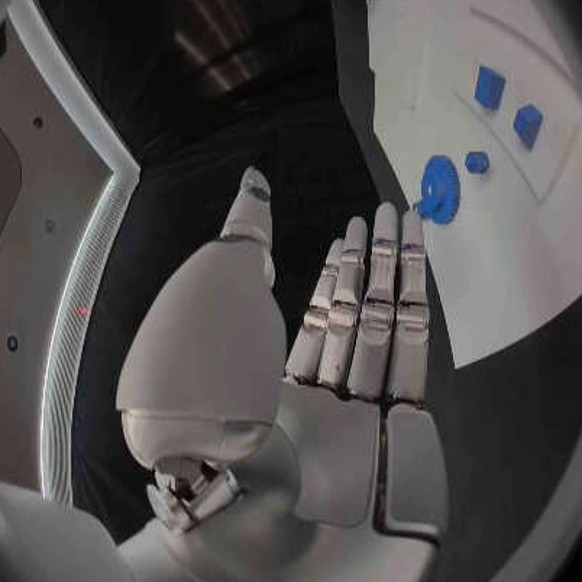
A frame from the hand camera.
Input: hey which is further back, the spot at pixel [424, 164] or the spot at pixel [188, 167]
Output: I think the spot at pixel [188, 167].
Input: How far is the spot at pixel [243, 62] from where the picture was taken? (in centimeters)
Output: It's about 86.5 cm away.
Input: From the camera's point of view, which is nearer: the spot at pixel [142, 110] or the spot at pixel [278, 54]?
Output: Should be the spot at pixel [278, 54].
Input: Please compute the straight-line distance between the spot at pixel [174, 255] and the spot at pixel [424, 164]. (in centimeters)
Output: That's roughly 110.3 cm.
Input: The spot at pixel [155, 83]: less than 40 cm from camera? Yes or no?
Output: no
